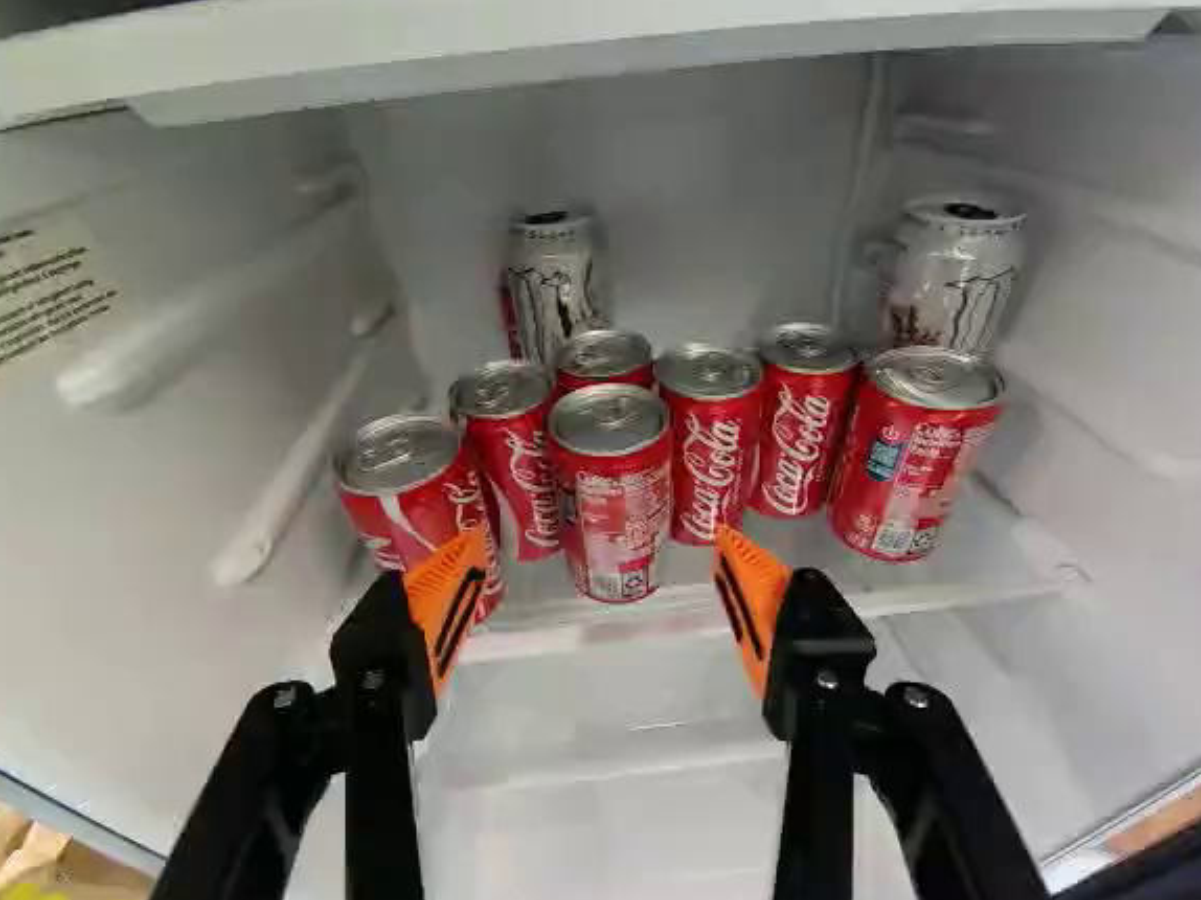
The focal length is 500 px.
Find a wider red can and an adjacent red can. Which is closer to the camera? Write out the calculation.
Wider red can: pixel (411, 484), depth ≈ 19.7 cm
Adjacent red can: pixel (810, 367), depth ≈ 24.5 cm
Compare the depths: 19.7 < 24.5
Closer: wider red can
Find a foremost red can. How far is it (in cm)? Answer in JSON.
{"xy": [932, 400], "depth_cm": 21.5}
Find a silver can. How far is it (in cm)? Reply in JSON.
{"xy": [955, 248], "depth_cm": 23.9}
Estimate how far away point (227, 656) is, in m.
0.192
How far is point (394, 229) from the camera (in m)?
0.377
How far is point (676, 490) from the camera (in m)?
0.262
